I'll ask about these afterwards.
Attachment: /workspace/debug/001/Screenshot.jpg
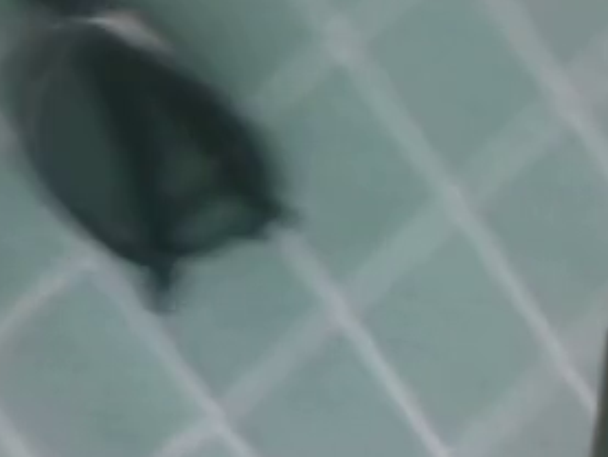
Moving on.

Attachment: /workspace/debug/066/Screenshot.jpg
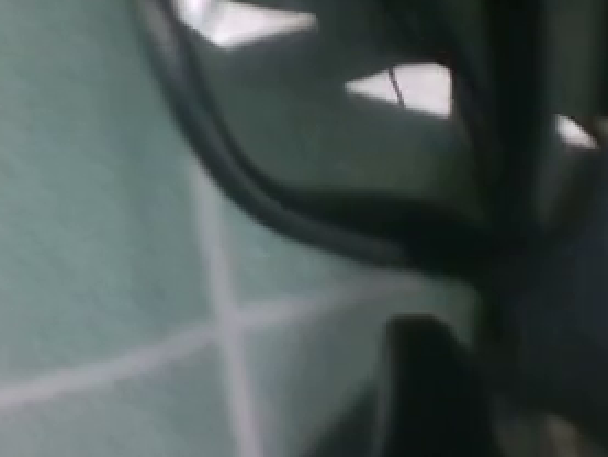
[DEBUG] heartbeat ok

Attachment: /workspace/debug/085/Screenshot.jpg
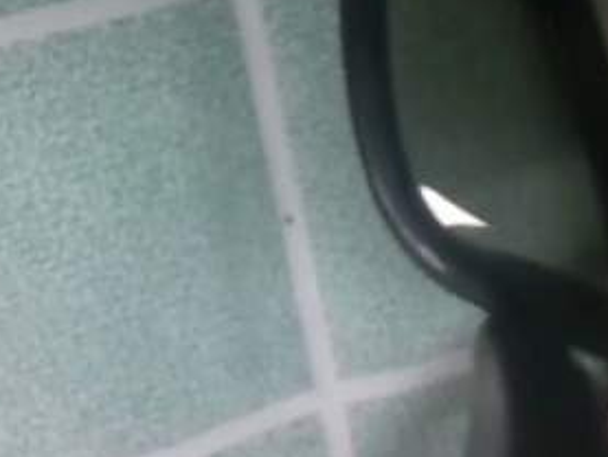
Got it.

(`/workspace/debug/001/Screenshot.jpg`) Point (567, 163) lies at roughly 0.35 m from the camera.
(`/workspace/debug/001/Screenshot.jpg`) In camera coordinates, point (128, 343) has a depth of 0.31 m.
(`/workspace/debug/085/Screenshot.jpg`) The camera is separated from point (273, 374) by 0.15 m.
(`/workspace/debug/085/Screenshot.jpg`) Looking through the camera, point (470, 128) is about 0.15 m away.
